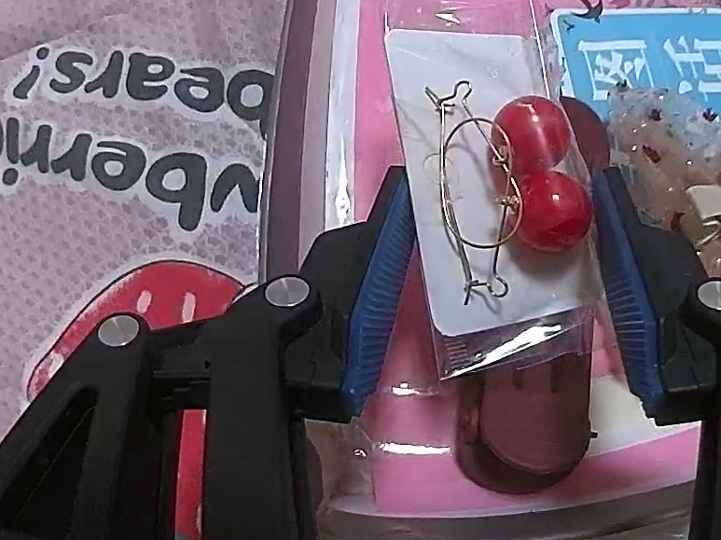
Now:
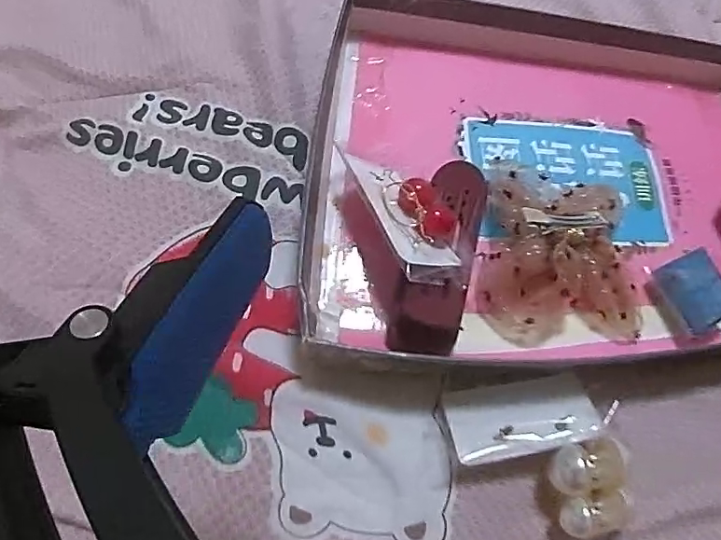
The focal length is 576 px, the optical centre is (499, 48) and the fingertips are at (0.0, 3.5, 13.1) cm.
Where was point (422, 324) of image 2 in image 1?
[511, 465]
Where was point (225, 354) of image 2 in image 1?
[181, 511]
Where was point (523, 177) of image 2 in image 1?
[671, 116]
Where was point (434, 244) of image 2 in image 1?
[538, 269]
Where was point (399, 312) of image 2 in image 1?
[473, 427]
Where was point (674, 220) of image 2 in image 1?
out of view
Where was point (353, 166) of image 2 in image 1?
[370, 123]
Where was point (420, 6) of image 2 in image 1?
out of view
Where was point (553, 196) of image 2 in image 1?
out of view
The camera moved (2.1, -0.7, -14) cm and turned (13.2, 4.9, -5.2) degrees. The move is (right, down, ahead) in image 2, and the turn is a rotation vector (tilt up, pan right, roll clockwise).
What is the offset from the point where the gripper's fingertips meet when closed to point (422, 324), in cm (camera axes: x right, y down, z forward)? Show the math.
Match in image 1: (511, 465)
Lens distortion: significant, but it mostly cancels in the depth
Without the rotation = (511, 465) rotated by (-13.2, -4.9, 5.2) degrees = (404, 713)
Parallax in y = 713 - 324 = 389 px
Pixels from centre = 713 - 48 = 665 px
Depth = (focal length * move down - pixels from centre * move ahead) / parallax = (576 * (-0.7) - 665 * (-14)) / 389 = (-403.2 - (-9310)) / 389 = 8906.8 / 389 = 22.9 cm
Right of the camera ≈ -3.4 cm
Down from the camera ≈ 12.1 cm
From the fingertips = (right, down, depth) - fingertips = (-3.4, 12.1, 22.9) - (0.0, 3.5, 13.1) = (-3.4, 8.6, 9.8) cm
Between the fingers? no
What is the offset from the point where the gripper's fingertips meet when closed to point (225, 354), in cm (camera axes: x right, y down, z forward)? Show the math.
Match in image 1: (181, 511)
Lens distortion: too large to triangulate
Estimated depth ≈ 19.8 cm
Right of the camera ≈ -11.6 cm
Down from the camera ≈ 13.0 cm
From the fingertips = (right, down, depth) - fingertips = (-11.6, 13.0, 19.8) - (0.0, 3.5, 13.1) = (-11.6, 9.5, 6.7) cm
Between the fingers? no
